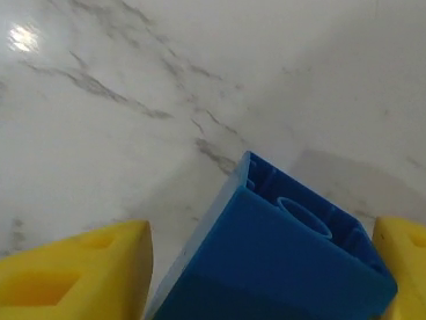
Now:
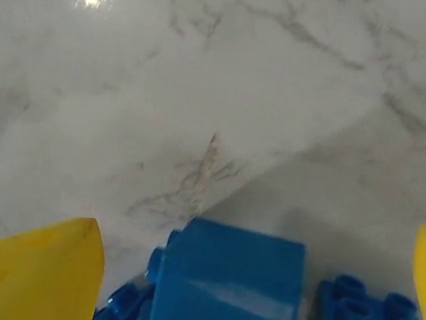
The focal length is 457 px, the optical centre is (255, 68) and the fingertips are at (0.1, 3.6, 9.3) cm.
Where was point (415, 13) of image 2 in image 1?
[214, 46]
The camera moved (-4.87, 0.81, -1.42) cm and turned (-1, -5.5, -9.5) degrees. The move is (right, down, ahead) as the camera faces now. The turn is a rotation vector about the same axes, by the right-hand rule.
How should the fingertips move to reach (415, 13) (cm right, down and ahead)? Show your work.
Match in image 1: (214, 46)
Lens distortion: small
Corrected for the turn = (214, 46) rotated by (1, 5.5, 9.5) degrees = (263, 35)
Shift in x = 263 - 415 = -152 px
Pixels from centre = 263 - 255 = 8 px
Depth = (focal length · move right - pixels from centre · move ahead) / shift = (457 · (-4.87) - 8 · (-1.42)) / (-152) = (-2225.59 - (-11.36)) / (-152) = -2214.23 / (-152) = 14.6 cm
Right of the camera = (x - centre x) · depth / focal length = (415 - 255) · 14.6 / 457 = 5.1 cm
Down from the camera = (y - centre y) · depth / focal length = (13 - 68) · 14.6 / 457 = -1.8 cm
From the fingertips = (right, down, depth) - fingertips = (5.1, -1.8, 14.6) - (0.1, 3.6, 9.3) = (5.0, -5.4, 5.3) cm
Between the fingers? no
